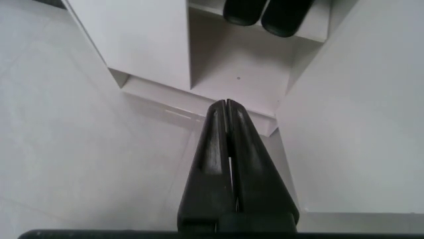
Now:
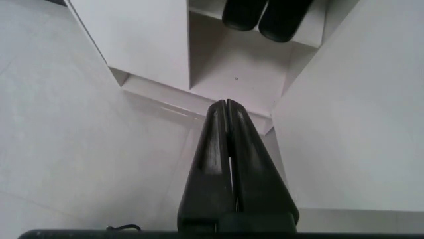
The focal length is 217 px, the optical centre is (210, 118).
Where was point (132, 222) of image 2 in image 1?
[131, 227]
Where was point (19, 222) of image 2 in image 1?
[15, 228]
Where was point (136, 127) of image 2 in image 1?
[137, 130]
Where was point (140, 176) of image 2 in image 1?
[140, 180]
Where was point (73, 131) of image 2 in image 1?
[72, 134]
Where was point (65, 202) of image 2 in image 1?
[63, 208]
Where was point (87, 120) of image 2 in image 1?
[87, 123]
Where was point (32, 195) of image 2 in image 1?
[29, 200]
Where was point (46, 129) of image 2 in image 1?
[45, 133]
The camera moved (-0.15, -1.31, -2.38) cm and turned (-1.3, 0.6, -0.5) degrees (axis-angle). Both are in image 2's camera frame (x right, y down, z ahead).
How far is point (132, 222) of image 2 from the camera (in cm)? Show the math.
Match in image 1: (131, 227)
Lens distortion: small
Without the rotation = (131, 227) rotated by (1.3, -0.6, 0.5) degrees = (128, 221)
Parallax in x = 128 - 132 = -4 px, too small to triangulate
Depth by eye: about 72.3 cm
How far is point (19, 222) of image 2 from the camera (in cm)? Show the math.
Match in image 1: (15, 228)
Lens distortion: small
Without the rotation = (15, 228) rotated by (1.3, -0.6, 0.5) degrees = (12, 221)
Parallax in x = 12 - 19 = -7 px, too small to triangulate
Depth by eye: about 72.9 cm
